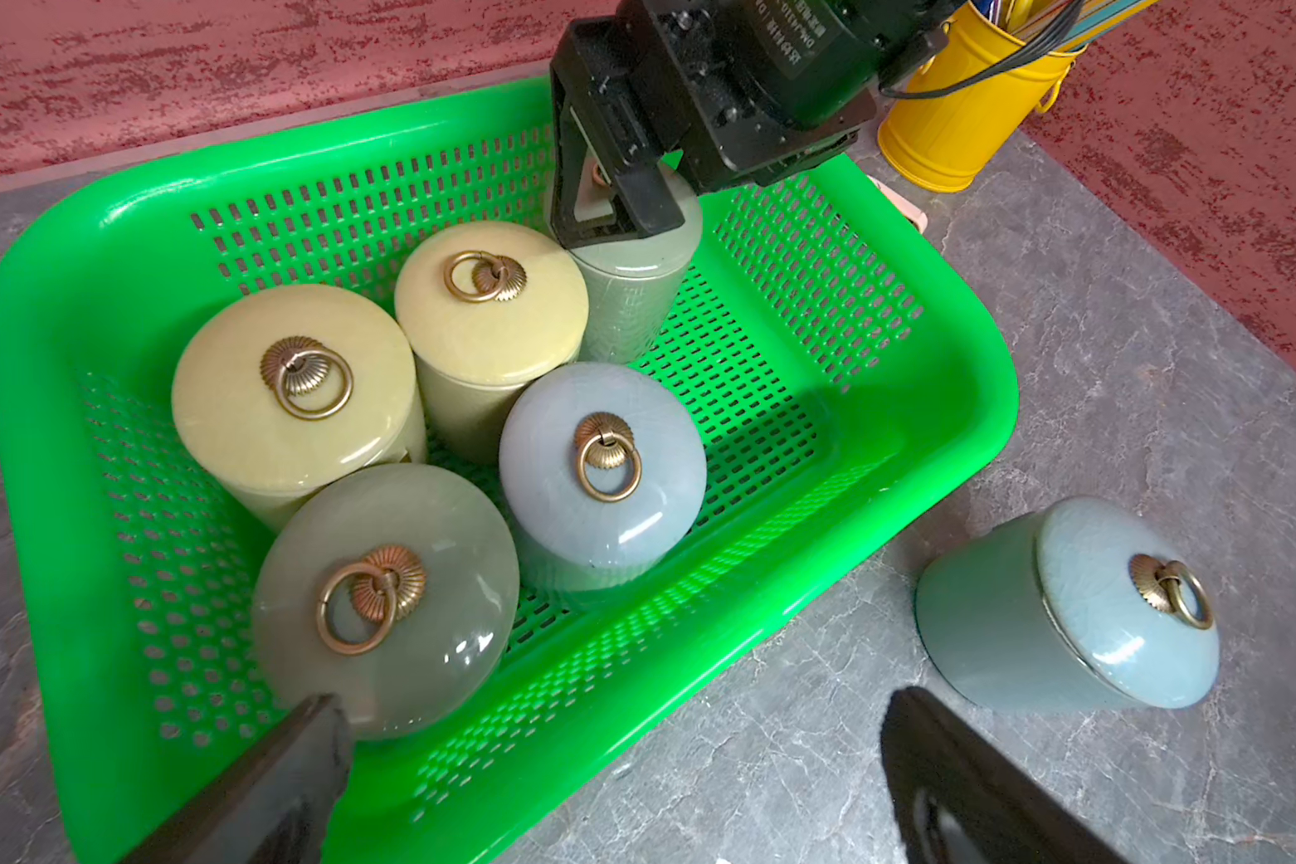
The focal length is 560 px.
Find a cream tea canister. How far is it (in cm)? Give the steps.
Location: (488, 329)
Edges: (401, 267), (540, 376)
Apparent size = sqrt((540 - 401)^2 + (376 - 267)^2) = 177 px
Physical size: about 7.4 cm
Depth = focal length * physical size / apparent size = 560 * 7.4 / 177 = 23.4 cm
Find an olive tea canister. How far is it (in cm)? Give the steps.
Location: (427, 528)
Edges: (270, 549), (503, 648)
Apparent size = sqrt((503 - 270)^2 + (648 - 549)^2) = 253 px
Physical size: about 7.9 cm
Depth = focal length * physical size / apparent size = 560 * 7.9 / 253 = 17.5 cm
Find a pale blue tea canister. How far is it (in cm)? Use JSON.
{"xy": [557, 510], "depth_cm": 20.1}
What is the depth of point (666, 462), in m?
0.21
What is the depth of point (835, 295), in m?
0.33
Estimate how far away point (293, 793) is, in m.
0.08
